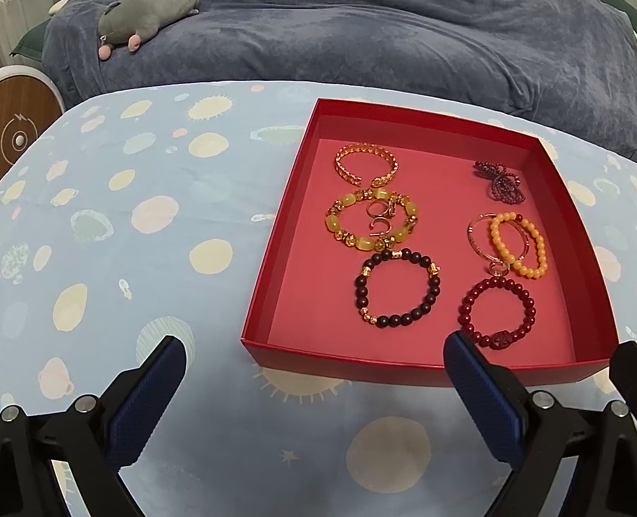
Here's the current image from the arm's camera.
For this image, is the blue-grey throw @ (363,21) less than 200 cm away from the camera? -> yes
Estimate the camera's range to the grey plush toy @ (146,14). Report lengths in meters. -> 0.677 m
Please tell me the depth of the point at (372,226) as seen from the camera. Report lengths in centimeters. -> 24.7 cm
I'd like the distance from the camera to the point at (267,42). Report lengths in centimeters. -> 69.8 cm
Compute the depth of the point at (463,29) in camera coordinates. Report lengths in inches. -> 30.5 in
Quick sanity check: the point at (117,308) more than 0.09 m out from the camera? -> yes
